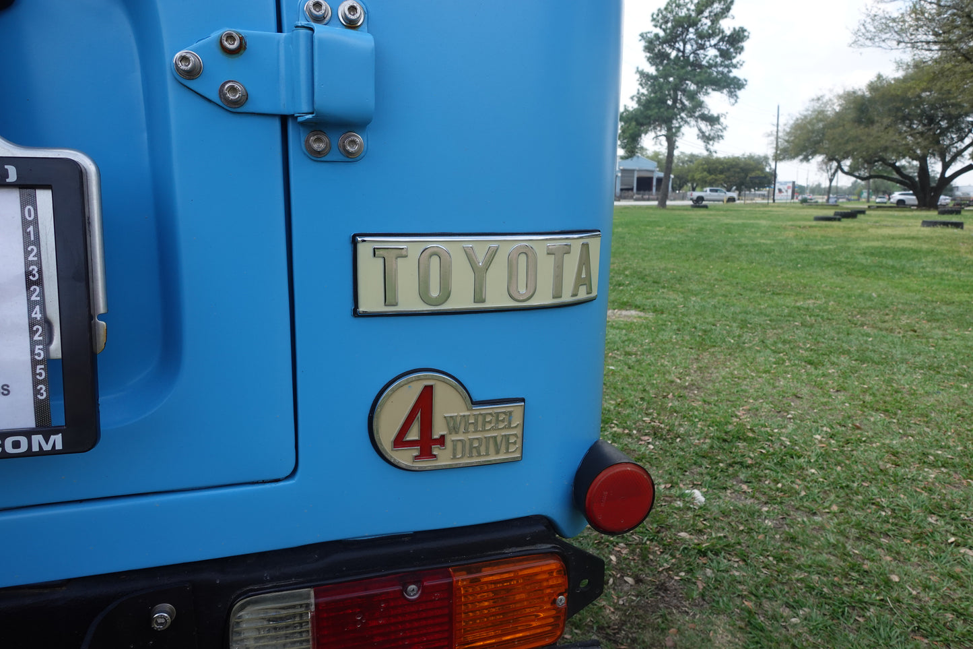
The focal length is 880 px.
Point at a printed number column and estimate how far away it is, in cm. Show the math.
Position in the image: (36, 308)
Edge pixels: (28, 189), (44, 427)
Apparent span = √((44 - 28)² + (427 - 189)²) = 239 px
Actual span ≈ 12.8 cm
Depth = focal length × actual span / apparent span = 880 × 12.8 / 239 = 47.1 cm
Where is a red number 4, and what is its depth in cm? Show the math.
Position in the image: (424, 428)
Edge pixels: (417, 459), (423, 386)
Apparent span = √((423 - 417)² + (459 - 386)²) = 73 px
Actual span ≈ 4.8 cm
Depth = focal length × actual span / apparent span = 880 × 4.8 / 73 = 57.9 cm
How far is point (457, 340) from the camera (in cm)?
57.3
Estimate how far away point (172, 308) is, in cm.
54.6
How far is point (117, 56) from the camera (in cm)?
52.6
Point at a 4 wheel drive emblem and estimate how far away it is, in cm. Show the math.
Position in the image: (443, 425)
Edge pixels: (369, 417), (522, 435)
Apparent span = √((522 - 369)² + (435 - 417)²) = 154 px
Actual span ≈ 10.2 cm
Depth = focal length × actual span / apparent span = 880 × 10.2 / 154 = 58.3 cm
